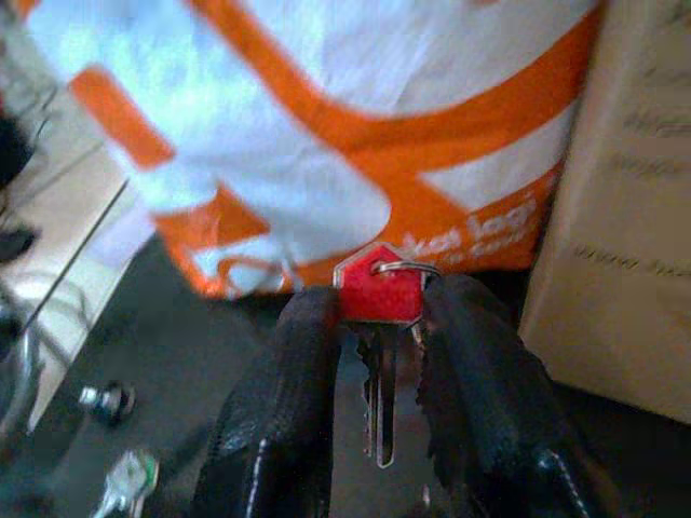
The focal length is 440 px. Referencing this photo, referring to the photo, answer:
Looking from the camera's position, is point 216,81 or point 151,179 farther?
point 151,179

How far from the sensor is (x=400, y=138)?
194 millimetres

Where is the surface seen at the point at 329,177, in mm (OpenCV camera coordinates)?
(-8, -37, 214)

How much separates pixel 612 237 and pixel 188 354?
0.905 feet

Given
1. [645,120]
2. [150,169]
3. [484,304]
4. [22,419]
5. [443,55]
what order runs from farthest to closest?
1. [22,419]
2. [150,169]
3. [443,55]
4. [645,120]
5. [484,304]

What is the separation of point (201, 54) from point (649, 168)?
0.170m

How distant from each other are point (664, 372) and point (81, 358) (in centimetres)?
37.0

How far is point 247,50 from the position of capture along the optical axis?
17.8cm

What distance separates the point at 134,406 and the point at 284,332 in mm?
274

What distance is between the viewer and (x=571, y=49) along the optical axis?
171 millimetres

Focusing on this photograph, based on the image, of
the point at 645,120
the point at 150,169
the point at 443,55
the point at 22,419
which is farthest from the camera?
the point at 22,419

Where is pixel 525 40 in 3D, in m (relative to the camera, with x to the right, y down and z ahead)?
(0.068, -0.081, 0.165)

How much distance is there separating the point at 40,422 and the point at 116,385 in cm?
5.8

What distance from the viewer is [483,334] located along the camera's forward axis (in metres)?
0.073

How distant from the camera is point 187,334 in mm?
327

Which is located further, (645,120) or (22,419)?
(22,419)

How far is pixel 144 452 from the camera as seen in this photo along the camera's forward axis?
0.275 m

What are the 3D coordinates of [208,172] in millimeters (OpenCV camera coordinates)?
(-71, -42, 227)

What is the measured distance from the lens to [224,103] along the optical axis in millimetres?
196

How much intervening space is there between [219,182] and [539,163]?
0.525 feet

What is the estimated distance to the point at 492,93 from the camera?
0.178m

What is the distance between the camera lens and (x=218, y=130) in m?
0.206
